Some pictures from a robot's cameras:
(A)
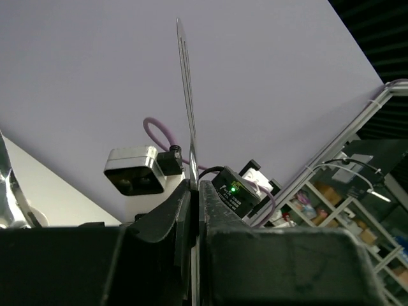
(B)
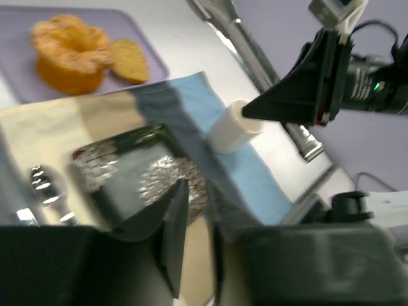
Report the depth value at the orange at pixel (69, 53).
Around 38.8 centimetres.
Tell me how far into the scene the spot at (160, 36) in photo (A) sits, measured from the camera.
Around 70.8 centimetres.
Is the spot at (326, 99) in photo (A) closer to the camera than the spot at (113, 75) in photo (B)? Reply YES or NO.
NO.
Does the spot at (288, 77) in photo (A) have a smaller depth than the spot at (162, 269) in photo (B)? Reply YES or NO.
NO.
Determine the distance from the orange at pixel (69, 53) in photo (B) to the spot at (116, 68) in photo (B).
Around 11.1 centimetres.
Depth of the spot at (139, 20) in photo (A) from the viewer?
Around 69.2 centimetres.
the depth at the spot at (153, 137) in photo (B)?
Around 47.2 centimetres.
